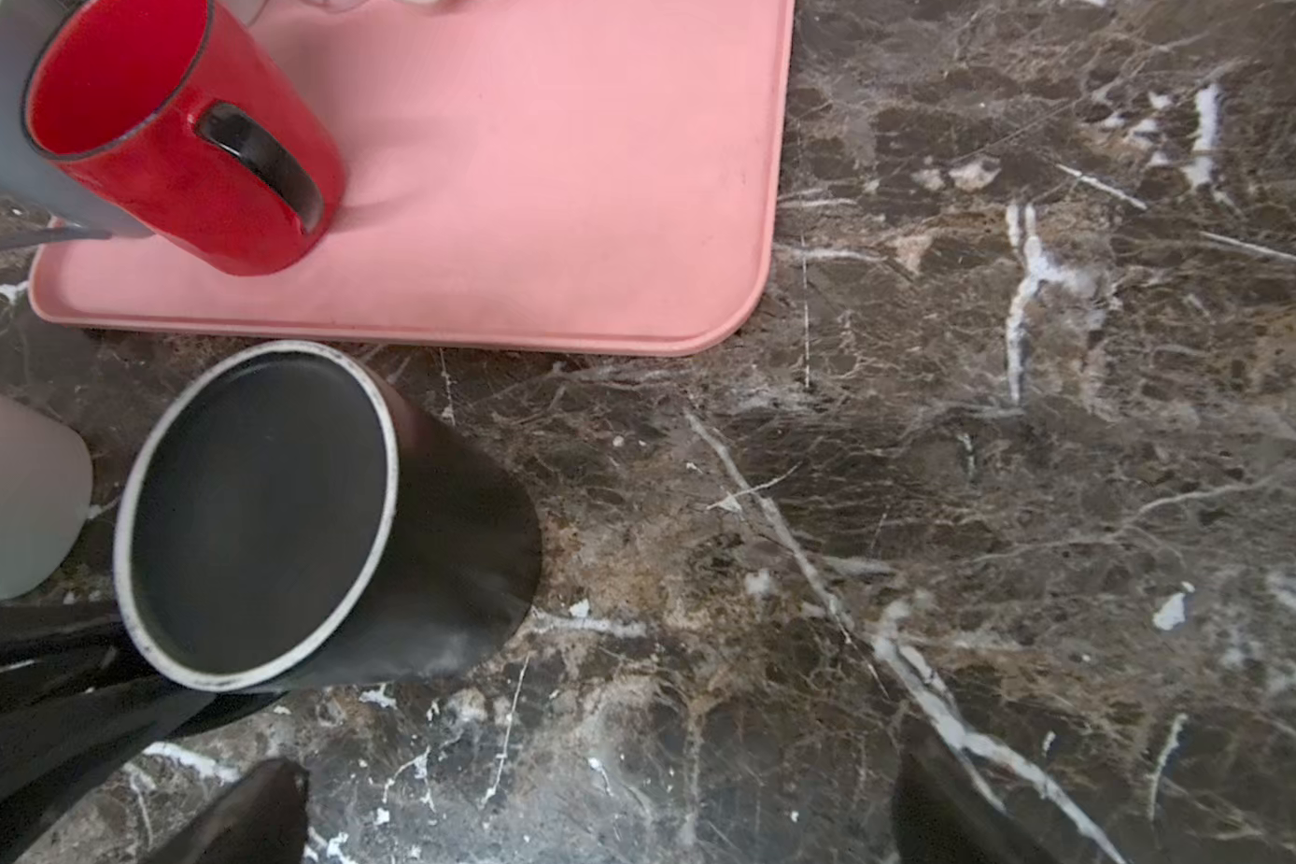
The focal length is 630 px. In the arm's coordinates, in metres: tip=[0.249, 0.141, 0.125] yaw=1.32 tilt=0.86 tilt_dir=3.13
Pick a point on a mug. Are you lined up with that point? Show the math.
Mug: at (273, 508)
Spot straight below the gripper: (695, 737)
Gap right in the image ≈ -0.085 m
Gap up in the image ≈ 0.050 m
Image right, in the arm's axes = (cos(yaw), sin(yaw)) = (cos(1.32), sin(1.32)) = (0.248, 0.969)
Image up, in the arm's axes = (-sin(yaw), cos(yaw)) = (-0.969, 0.248)
Move = gap right × image right + gap up × image up = -0.085 × (0.248, 0.969) + 0.050 × (-0.969, 0.248) = (-0.070, -0.070) m
New position = tip + move = (0.249, 0.141) + (-0.070, -0.070) = (0.179, 0.071) m
Length of the move = √((-0.070)² + (-0.070)²) = 0.099 m
Lined up (within 0.02 m)? 0.099 ≥ 0.02, so no
